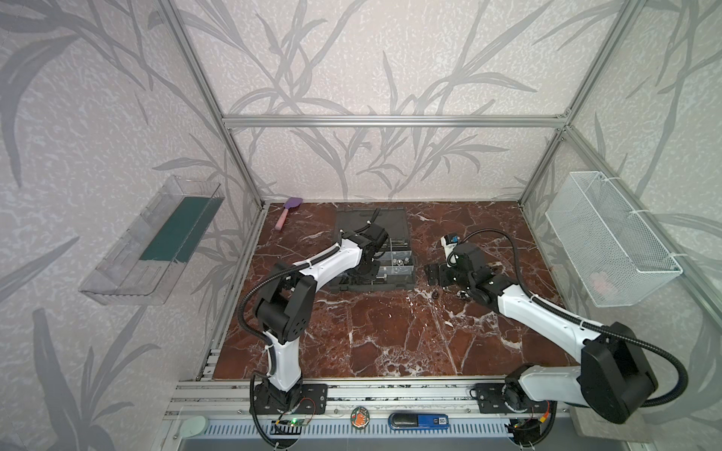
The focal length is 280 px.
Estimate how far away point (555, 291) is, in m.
0.97
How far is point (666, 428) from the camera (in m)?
0.67
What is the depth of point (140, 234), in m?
0.66
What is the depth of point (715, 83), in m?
0.57
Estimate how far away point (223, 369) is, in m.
0.82
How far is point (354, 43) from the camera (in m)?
0.80
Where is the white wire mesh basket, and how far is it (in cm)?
(626, 269), 62.1 cm
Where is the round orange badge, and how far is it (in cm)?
(360, 416), 72.2 cm
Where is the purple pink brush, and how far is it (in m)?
(293, 201), 1.255 m
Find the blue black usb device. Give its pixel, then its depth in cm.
(400, 420), 67.3 cm
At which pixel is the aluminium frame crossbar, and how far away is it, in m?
(514, 121), 0.964 m
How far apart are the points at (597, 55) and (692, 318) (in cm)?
74.2
